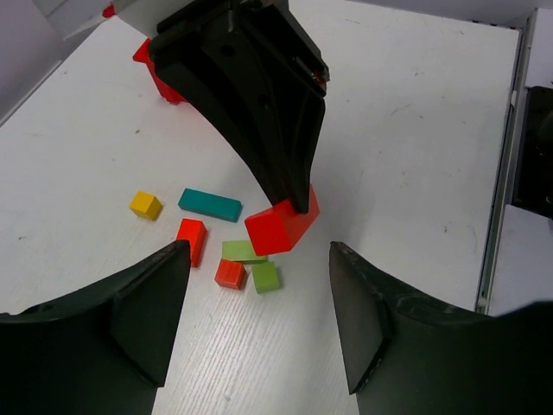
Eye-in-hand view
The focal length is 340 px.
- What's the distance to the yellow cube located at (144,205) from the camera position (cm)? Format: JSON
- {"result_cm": 41.0}
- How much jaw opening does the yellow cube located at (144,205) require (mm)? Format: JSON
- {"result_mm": 34}
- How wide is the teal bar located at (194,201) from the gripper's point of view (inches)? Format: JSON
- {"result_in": 1.1}
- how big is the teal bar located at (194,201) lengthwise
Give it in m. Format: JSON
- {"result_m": 0.078}
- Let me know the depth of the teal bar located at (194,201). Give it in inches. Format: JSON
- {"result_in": 16.6}
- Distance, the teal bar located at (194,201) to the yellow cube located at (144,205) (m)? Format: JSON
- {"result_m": 0.060}
